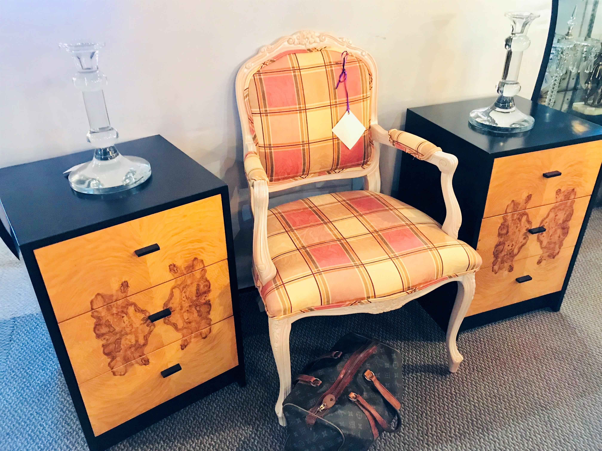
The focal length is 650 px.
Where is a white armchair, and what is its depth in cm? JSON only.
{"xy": [338, 224], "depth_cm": 147.6}
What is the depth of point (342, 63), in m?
1.549
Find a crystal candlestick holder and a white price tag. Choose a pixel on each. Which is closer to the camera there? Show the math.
Crystal candlestick holder: pixel (101, 132), depth ≈ 129.6 cm
White price tag: pixel (348, 129), depth ≈ 156.5 cm
Compare the depths: 129.6 < 156.5
Closer: crystal candlestick holder
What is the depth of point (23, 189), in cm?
130.7
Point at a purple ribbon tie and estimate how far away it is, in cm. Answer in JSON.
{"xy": [344, 77], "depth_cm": 154.6}
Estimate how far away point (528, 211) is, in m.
1.565
